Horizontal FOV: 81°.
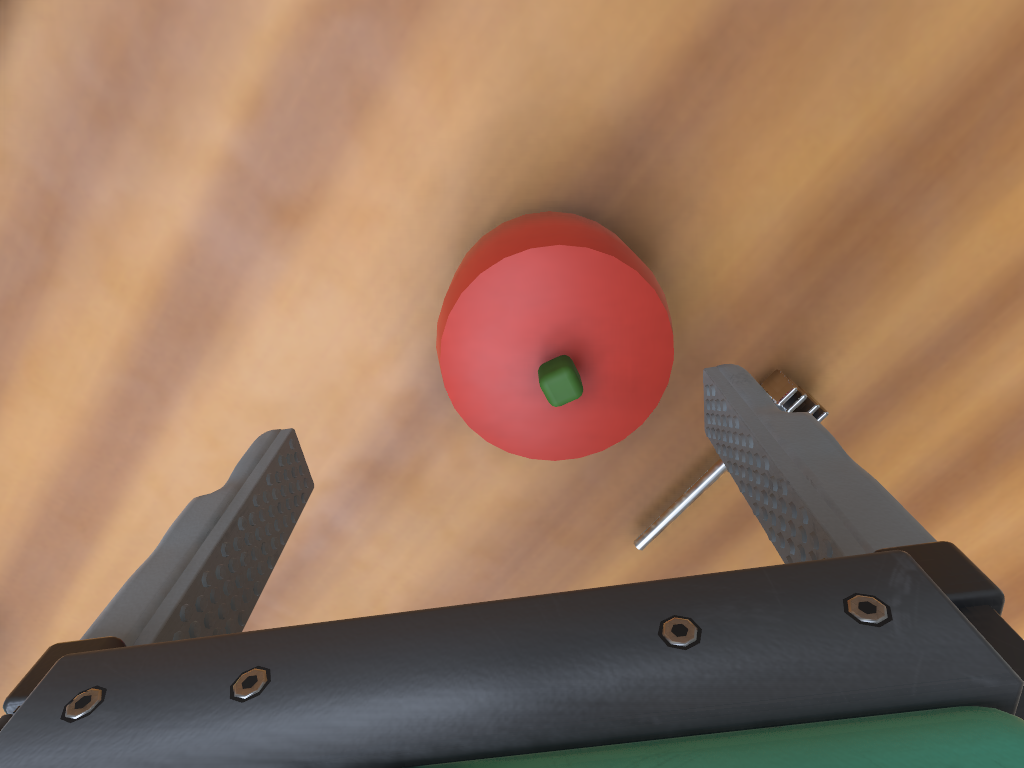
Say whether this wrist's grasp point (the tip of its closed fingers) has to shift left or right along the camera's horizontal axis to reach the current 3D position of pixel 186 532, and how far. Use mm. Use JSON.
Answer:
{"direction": "left", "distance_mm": 64}

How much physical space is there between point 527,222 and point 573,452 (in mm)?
85

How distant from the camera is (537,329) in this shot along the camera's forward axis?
0.626ft

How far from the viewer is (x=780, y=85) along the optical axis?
22.2cm

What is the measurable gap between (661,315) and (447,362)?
0.239 feet

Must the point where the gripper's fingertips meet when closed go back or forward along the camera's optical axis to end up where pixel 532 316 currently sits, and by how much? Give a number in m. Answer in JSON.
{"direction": "forward", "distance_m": 0.025}

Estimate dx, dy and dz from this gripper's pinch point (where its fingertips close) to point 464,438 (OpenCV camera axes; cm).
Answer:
(-2.0, 1.4, 12.3)

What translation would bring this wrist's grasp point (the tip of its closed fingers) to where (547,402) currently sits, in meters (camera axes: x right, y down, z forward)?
(0.015, -0.006, 0.038)

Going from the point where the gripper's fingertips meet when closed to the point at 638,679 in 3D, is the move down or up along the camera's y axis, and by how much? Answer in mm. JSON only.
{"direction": "down", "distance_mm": 19}

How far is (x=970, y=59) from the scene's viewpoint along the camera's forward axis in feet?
0.718

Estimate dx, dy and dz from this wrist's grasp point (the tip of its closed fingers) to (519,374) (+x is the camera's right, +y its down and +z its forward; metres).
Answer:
(0.006, -0.016, 0.033)

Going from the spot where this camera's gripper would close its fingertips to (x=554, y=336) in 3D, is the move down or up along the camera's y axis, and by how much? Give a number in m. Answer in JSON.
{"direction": "up", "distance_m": 0.028}

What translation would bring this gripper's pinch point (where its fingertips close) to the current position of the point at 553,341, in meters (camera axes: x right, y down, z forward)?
(0.017, -0.026, 0.028)

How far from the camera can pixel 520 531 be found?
1.021 ft

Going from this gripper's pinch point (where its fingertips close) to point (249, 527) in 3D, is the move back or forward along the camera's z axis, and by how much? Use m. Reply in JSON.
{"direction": "back", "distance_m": 0.032}

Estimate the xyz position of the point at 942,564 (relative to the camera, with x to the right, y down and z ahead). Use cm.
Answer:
(6.1, 2.5, 8.4)

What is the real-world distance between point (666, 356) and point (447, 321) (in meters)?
0.075

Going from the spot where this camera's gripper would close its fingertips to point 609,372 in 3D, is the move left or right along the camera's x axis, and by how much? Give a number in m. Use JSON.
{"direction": "right", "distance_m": 0.035}

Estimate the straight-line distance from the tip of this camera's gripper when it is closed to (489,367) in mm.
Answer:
37

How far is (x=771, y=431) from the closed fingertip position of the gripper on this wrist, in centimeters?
7.0
